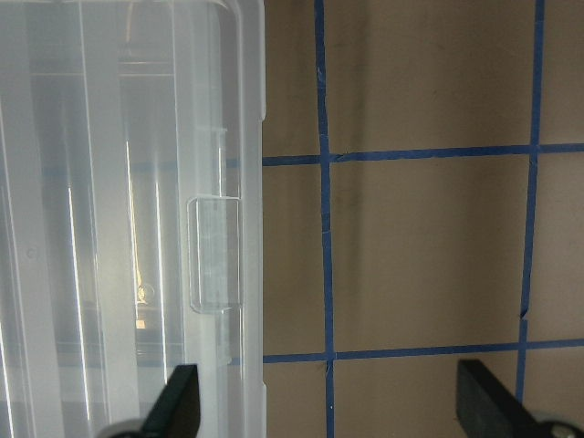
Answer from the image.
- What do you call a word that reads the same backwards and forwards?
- A palindrome
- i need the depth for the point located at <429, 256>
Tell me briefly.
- Its depth is about 19.6 inches.
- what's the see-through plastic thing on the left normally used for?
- Storing things
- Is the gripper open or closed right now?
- Open
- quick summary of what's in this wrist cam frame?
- A clear plastic container sits on the left of a brown surface marked with a grid of blue lines, with dark gripper fingers at the bottom edge.
